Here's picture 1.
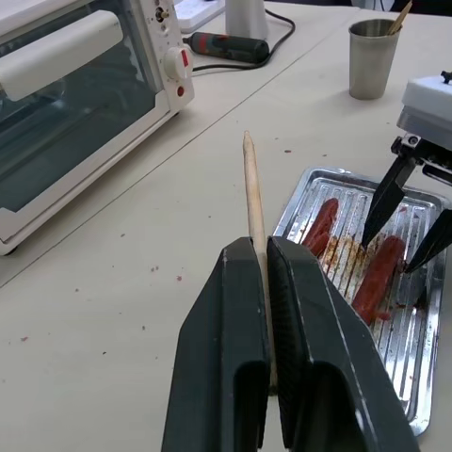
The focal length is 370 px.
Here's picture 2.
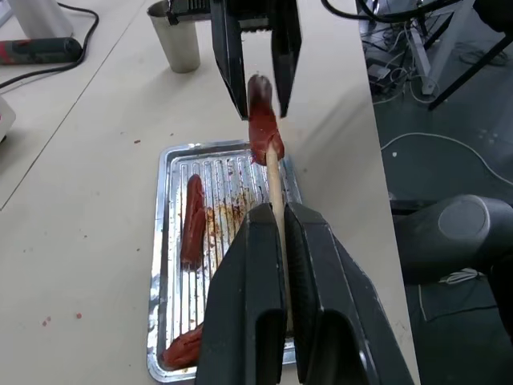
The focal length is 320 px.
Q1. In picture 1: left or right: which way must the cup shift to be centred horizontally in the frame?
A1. Left.

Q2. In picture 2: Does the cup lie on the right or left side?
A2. Left.

